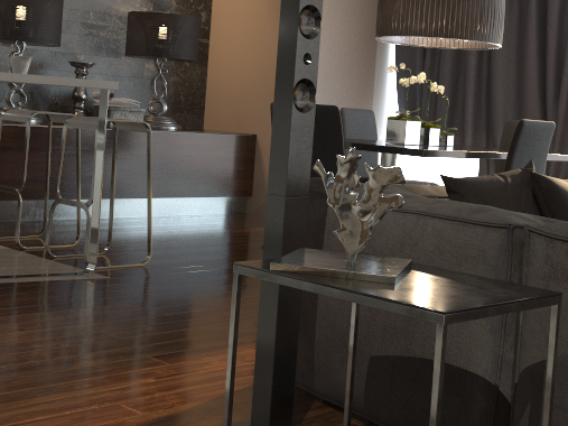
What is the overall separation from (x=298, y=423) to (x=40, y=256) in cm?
299

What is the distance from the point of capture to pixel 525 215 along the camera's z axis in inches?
105

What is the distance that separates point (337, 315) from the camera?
9.85 feet

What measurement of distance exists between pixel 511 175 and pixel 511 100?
527cm

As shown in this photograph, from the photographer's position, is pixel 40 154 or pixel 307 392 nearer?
pixel 307 392

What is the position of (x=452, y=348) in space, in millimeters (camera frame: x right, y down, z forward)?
(446, 356, 2646)

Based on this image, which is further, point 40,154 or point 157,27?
point 157,27

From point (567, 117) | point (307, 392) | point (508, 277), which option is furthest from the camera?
point (567, 117)

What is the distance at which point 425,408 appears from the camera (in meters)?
2.73

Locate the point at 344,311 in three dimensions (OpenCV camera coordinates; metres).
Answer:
(0.18, 0.29, 2.98)

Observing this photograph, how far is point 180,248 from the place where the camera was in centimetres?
627

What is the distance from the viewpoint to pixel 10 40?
292 inches

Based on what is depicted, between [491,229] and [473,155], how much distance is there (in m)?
3.17

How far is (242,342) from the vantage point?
12.9 feet

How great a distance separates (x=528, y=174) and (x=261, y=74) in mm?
4991

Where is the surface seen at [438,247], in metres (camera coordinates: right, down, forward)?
(0.42, 0.09, 2.71)

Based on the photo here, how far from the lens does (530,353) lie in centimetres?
244

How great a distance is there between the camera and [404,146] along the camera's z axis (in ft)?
18.7

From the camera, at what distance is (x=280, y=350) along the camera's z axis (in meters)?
2.76

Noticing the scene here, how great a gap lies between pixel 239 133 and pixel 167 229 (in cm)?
147

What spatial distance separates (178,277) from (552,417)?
10.2ft

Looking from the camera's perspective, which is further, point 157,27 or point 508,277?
point 157,27

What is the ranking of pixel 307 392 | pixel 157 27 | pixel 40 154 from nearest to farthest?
pixel 307 392, pixel 40 154, pixel 157 27
